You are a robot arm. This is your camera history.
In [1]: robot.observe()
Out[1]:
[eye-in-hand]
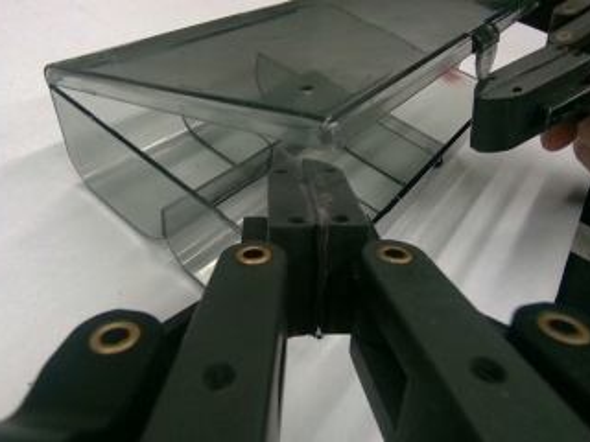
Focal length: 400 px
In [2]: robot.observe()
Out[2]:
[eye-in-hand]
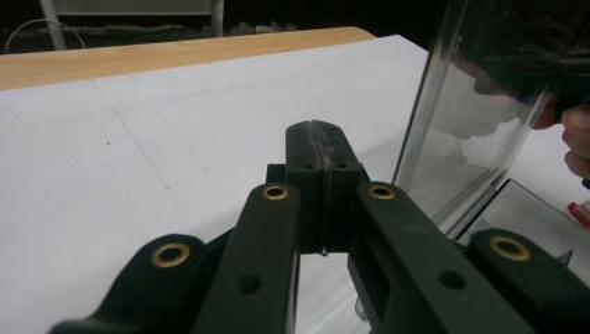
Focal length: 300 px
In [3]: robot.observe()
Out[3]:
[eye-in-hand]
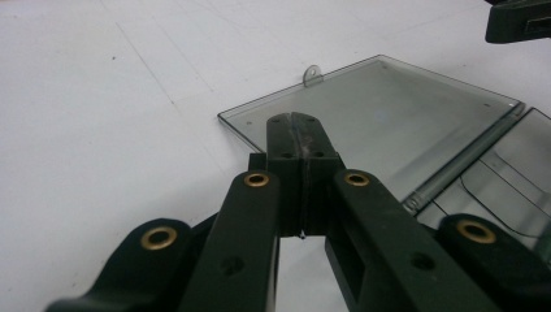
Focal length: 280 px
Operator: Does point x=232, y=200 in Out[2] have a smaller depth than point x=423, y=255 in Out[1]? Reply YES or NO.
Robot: NO
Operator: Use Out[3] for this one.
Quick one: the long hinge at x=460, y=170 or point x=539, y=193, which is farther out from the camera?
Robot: point x=539, y=193
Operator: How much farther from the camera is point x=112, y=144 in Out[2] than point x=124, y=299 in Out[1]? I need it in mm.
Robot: 85 millimetres
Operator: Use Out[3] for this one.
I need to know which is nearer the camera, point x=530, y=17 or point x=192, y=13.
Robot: point x=530, y=17
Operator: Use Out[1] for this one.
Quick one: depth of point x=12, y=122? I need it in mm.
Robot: approx. 184 millimetres
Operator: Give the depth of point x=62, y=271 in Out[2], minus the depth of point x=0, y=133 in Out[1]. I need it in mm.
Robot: -24 millimetres
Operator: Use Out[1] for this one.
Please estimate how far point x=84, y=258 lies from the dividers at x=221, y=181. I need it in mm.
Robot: approx. 69 millimetres
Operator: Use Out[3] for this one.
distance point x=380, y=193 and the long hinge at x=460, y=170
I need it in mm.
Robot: approx. 102 millimetres
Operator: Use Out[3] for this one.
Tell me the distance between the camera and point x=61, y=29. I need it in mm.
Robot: approx. 212 millimetres
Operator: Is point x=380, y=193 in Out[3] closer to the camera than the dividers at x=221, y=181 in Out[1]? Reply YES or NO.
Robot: YES
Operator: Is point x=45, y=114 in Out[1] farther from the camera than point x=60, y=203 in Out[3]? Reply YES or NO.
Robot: YES
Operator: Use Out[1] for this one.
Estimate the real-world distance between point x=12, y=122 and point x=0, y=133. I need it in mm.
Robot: approx. 9 millimetres
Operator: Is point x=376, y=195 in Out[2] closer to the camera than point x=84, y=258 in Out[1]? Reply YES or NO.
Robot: YES
